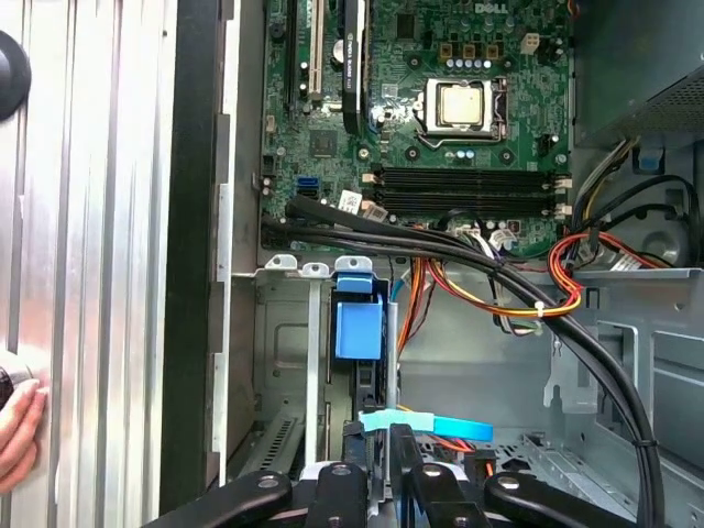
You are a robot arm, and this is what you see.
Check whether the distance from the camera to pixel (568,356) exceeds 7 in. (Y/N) Y.
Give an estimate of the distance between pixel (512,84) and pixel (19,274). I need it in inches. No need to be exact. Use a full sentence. Between pixel (512,84) and pixel (19,274), the distance is 17 in.
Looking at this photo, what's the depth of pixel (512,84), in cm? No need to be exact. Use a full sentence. From where the picture was taken, pixel (512,84) is about 35 cm away.
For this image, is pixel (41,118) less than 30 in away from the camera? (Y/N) Y.
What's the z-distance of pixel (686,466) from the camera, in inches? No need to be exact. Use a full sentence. From the viewpoint of this photo, pixel (686,466) is 9 in away.
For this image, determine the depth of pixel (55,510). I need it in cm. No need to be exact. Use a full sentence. Looking through the camera, pixel (55,510) is about 36 cm away.
